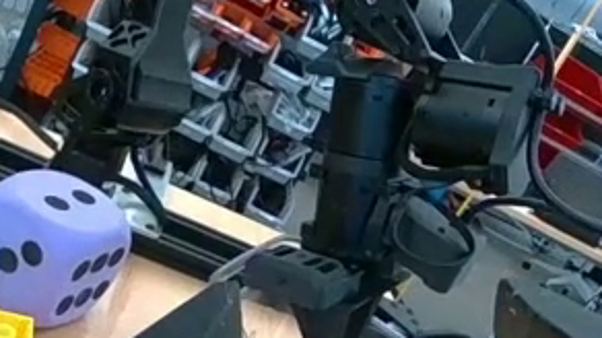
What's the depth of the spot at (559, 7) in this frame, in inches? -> 200.8 in
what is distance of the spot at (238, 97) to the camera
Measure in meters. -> 2.234 m
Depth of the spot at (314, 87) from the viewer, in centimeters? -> 218.7 cm
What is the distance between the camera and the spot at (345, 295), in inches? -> 16.3 in
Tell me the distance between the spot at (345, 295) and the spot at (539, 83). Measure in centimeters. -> 17.1 cm
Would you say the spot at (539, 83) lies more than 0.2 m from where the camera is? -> Yep
